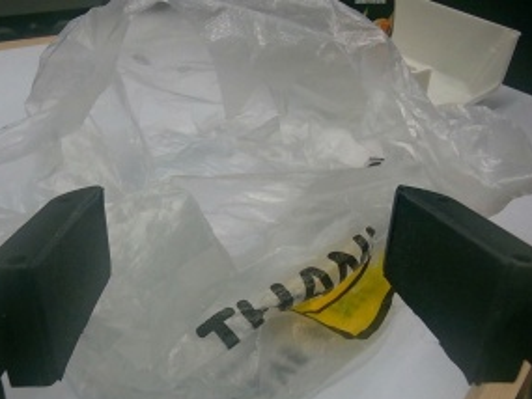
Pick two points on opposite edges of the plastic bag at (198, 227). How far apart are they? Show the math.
Real span ≈ 20.4 cm
Edges: (68, 27), (307, 394)
Span in pixels = √((307 - 68)² + (394 - 27)²) = 438 px
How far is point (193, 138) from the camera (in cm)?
34.7
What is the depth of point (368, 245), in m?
0.205
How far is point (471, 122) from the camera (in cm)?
22.4
